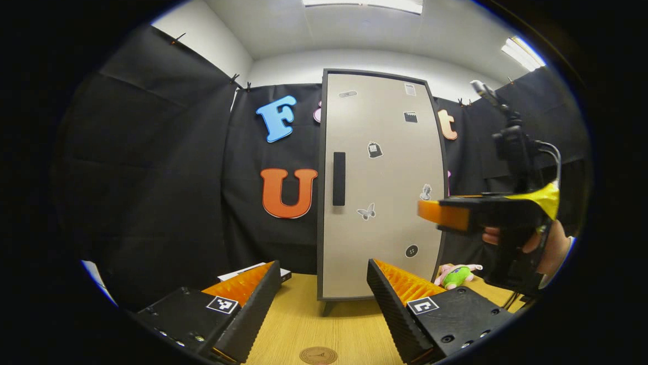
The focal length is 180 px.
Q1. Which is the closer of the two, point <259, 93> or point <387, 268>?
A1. point <387, 268>

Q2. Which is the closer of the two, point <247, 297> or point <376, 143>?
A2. point <247, 297>

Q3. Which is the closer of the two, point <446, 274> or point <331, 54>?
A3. point <446, 274>

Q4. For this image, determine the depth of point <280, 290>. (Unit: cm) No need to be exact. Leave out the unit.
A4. 61

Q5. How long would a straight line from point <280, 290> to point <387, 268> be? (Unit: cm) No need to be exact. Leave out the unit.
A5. 71

